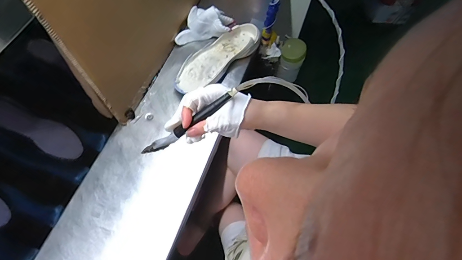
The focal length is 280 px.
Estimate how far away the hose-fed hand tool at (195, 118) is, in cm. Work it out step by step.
Edge pixels: (144, 153), (237, 90)
Real size across the line of sight: about 16.2 cm
Apparent size = sqrt((237 - 144)^2 + (153 - 90)^2) = 112 px
Distance = focal length * real size / apparent size = 280 * 16.2 / 112 = 40.5 cm
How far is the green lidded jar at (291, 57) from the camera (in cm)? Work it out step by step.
Edge pixels: (298, 38), (282, 79)
Real size across the line of sight: about 13.7 cm
Apparent size = sqrt((298 - 282)^2 + (79 - 38)^2) = 44 px
Distance = focal length * real size / apparent size = 280 * 13.7 / 44 = 87.2 cm
